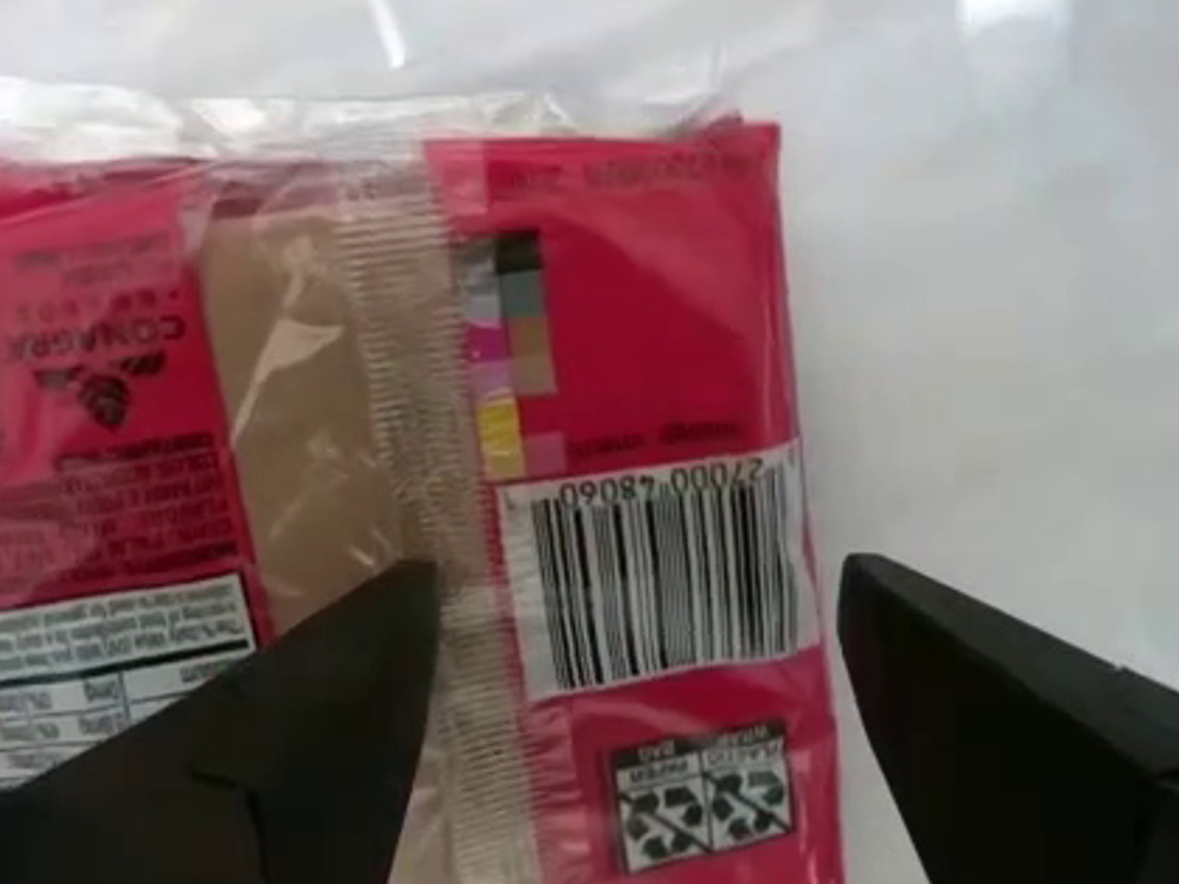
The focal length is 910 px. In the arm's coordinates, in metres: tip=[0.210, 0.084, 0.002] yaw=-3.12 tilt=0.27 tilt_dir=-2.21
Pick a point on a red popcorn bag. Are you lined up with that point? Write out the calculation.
Red popcorn bag: pixel (585, 385)
Spot straight below the gripper: (641, 608)
Offset right in the image ≈ -0.008 m
Offset up in the image ≈ 0.027 m
Image right, in the arm's axes = (cos(yaw), sin(yaw)) = (cos(-3.12), sin(-3.12)) = (-1.000, -0.022)
Image up, in the arm's axes = (-sin(yaw), cos(yaw)) = (0.022, -1.000)
Move = offset right * image right + offset up * image up = -0.008 * (-1.000, -0.022) + 0.027 * (0.022, -1.000) = (0.009, -0.027) m
Target = tip + move = (0.210, 0.084) + (0.009, -0.027) = (0.219, 0.057) m
Length of the move = sqrt(0.009^2 + (-0.027)^2) = 0.028 m
Lined up (within 0.02 m)? 0.028 >= 0.02, so no
